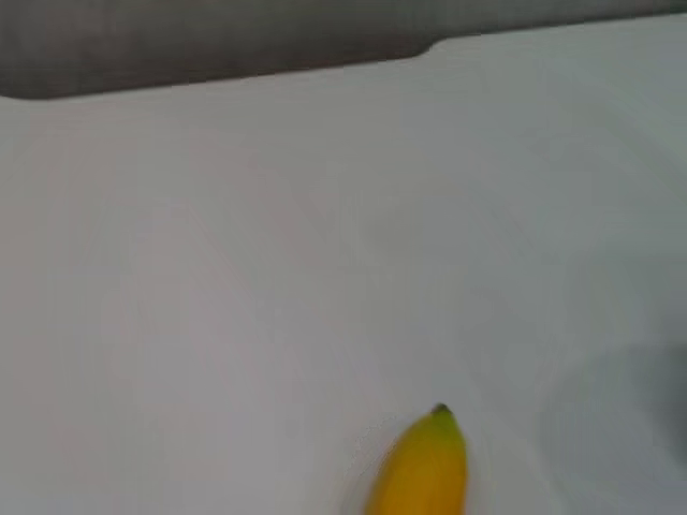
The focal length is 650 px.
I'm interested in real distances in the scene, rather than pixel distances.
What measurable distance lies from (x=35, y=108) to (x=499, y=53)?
35.4cm

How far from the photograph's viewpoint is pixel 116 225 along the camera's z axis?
0.35 meters

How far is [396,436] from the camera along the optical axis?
28.3cm

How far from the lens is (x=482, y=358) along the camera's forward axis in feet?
1.03

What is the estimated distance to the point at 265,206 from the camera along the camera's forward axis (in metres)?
0.38

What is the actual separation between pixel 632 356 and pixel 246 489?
7.64 inches

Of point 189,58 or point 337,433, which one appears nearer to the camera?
point 337,433

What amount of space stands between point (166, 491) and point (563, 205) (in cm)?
27.1

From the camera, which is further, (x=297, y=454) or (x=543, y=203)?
(x=543, y=203)

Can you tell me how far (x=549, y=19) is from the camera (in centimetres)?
55.1

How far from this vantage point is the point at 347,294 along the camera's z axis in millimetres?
336

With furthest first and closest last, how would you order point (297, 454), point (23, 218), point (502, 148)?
1. point (502, 148)
2. point (23, 218)
3. point (297, 454)

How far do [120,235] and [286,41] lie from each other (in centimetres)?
22.4

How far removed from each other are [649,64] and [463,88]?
0.17 metres

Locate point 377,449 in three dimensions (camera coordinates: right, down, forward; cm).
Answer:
(1.7, 8.0, 27.8)

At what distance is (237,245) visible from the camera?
351mm

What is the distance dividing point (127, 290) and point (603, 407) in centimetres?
23.1

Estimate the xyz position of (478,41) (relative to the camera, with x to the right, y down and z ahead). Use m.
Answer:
(0.118, -0.183, 0.549)

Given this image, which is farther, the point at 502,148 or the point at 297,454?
the point at 502,148

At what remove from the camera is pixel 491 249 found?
361 millimetres

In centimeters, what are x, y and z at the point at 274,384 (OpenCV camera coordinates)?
(-2.8, 5.6, 29.5)

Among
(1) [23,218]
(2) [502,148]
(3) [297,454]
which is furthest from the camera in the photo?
(2) [502,148]

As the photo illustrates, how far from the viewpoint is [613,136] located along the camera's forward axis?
0.45 metres
